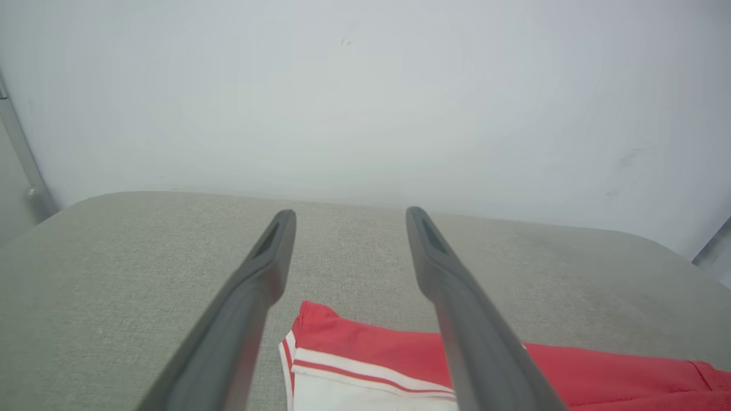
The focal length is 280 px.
- In the actual world, the spot at pixel (99,326) is how far from the garment at (365,347)?
- 23.3 cm
- Pick the nearer of the garment at (365,347) and the spot at pixel (373,73).
- The garment at (365,347)
- How far into the scene is the spot at pixel (410,83), counting from the camera?
- 55.4 cm
- Looking at this photo, what's the depth of the spot at pixel (99,326)?
- 23.3 cm
- The spot at pixel (354,289) to the spot at pixel (445,31), how far?
- 48.8 cm
- What's the range from the camera to the spot at pixel (618,141)?
- 65.6 cm
- Does the spot at pixel (445,31) appear deeper in the image than the spot at pixel (354,289)?
- Yes
- How far back from the lens is the spot at pixel (107,113)?
- 54.3 cm
